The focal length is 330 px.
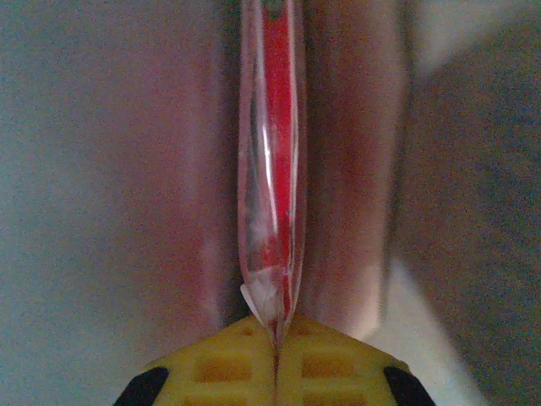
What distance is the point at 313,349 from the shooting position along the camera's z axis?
0.233ft

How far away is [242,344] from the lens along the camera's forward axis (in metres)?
0.07

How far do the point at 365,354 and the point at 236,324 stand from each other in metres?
0.03

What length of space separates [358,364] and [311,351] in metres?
0.01

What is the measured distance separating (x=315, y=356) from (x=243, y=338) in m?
0.02

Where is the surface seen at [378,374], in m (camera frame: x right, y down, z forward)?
(0.020, 0.031, 0.061)

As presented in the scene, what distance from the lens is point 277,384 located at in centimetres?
5.9

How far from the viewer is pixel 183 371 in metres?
0.06

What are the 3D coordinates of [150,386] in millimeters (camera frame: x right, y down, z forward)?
(-21, 31, 58)

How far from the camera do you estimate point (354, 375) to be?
62 millimetres

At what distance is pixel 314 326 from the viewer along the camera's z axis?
0.08 metres

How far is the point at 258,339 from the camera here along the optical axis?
75mm

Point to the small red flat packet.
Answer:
(275, 152)

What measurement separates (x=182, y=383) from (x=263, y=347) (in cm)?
1.9

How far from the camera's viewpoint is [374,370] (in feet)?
0.20
